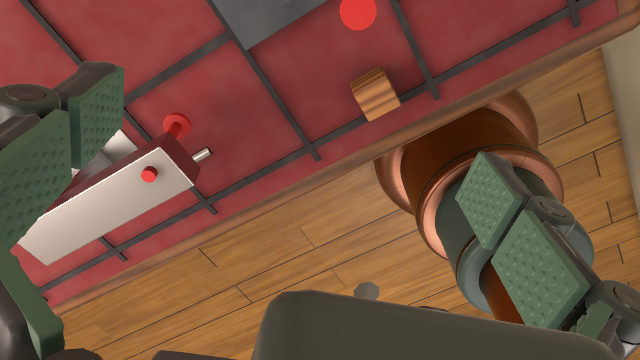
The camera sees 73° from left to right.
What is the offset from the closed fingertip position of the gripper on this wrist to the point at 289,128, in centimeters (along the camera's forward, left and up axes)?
(48.0, 4.0, 6.1)

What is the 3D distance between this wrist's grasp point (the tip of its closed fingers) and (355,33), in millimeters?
449

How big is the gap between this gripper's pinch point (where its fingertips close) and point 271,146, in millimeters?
501

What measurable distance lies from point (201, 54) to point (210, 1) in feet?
0.231

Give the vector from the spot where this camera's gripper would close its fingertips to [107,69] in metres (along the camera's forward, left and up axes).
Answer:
(-0.026, 0.066, 0.021)

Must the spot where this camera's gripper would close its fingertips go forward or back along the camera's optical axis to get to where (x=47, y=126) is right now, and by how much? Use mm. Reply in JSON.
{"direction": "back", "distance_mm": 60}

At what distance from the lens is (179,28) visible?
56.9cm

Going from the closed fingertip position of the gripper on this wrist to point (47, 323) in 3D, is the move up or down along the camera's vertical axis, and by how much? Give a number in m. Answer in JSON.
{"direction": "down", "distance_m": 0.039}

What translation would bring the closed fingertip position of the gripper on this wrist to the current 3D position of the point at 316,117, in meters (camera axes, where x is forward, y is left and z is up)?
(0.472, 0.000, 0.076)

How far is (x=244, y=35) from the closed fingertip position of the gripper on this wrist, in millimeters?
429

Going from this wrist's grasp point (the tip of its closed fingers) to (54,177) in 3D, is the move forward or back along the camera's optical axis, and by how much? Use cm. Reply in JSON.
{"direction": "back", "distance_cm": 5.2}

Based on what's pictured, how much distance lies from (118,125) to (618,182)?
1.934 meters

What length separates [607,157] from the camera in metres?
1.599

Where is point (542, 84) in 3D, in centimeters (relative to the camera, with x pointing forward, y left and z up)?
(143.8, -73.9, 31.7)

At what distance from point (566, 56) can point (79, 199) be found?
26.30 inches

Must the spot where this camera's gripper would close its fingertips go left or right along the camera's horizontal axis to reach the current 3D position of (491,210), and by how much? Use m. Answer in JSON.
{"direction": "right", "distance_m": 0.068}

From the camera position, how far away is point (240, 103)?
628 millimetres

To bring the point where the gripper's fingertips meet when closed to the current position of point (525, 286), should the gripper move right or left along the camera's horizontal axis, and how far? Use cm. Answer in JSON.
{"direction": "right", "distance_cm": 6.9}

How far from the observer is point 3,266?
0.074m

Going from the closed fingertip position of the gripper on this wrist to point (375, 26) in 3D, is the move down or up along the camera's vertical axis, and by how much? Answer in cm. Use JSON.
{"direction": "up", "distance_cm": 18.7}
